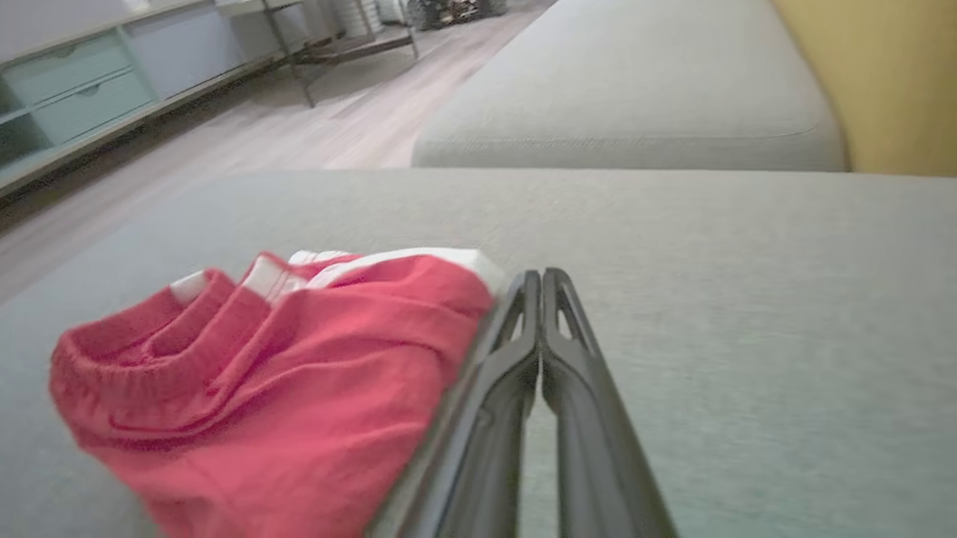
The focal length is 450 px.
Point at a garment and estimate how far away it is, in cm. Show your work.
Location: (247, 391)
Edges: (54, 400), (442, 391)
Size in pixels = √((442 − 54)² + (400 − 391)²) = 388 px
Actual size ≈ 17.5 cm
Distance from the camera = focal length × actual size ÷ size in pixels = 450 × 17.5 ÷ 388 = 20.3 cm
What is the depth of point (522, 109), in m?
0.596
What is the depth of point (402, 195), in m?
0.404
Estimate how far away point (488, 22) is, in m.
2.944
